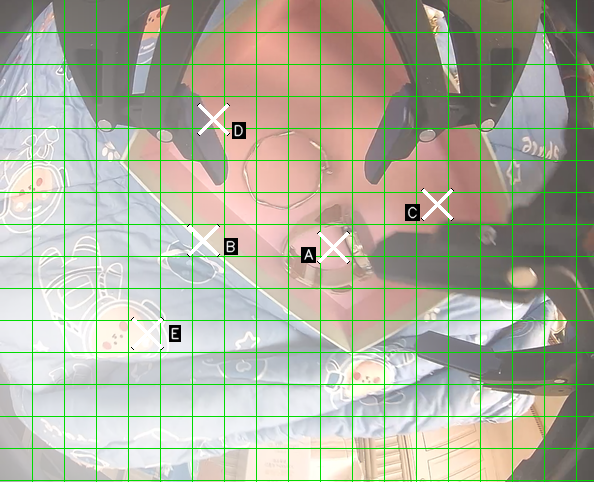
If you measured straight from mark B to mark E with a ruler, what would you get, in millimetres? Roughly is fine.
approximately 81 millimeters
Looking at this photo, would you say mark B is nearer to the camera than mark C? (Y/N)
Y
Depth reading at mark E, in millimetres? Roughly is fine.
approximately 121 millimeters
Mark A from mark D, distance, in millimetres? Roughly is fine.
approximately 122 millimeters
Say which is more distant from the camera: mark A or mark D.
mark A
